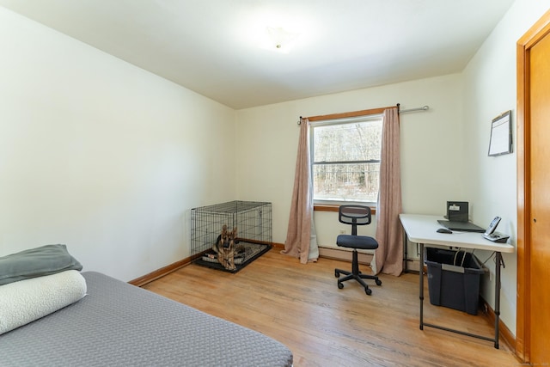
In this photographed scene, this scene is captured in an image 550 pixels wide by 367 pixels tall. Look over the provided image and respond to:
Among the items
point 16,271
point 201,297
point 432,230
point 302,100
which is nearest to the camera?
point 16,271

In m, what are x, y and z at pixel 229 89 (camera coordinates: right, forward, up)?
(-0.65, 3.13, 1.35)

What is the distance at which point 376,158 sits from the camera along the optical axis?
10.2 feet

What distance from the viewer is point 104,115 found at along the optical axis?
2.19 m

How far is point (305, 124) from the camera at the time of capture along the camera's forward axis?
135 inches

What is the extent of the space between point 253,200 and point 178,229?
4.69ft

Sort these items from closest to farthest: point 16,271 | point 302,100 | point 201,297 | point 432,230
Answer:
point 16,271 → point 432,230 → point 201,297 → point 302,100

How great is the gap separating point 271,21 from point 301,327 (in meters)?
2.53

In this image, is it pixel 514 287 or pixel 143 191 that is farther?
pixel 143 191

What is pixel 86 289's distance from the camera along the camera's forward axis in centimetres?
130

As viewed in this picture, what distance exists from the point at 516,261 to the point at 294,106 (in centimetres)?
309

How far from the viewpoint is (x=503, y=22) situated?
171 centimetres

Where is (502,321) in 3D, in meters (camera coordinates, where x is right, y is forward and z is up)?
(1.78, 1.70, -1.08)

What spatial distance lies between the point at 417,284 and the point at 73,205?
3.63 metres

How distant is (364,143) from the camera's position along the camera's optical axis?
319 cm

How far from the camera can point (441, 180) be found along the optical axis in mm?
2738

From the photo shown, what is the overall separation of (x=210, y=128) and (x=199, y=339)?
310 cm

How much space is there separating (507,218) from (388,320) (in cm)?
124

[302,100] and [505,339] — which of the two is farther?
[302,100]

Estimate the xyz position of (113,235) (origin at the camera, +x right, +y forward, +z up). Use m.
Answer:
(-1.69, 2.27, -0.55)

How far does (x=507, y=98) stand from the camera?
165cm

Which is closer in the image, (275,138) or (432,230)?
(432,230)

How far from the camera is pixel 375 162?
10.2 feet
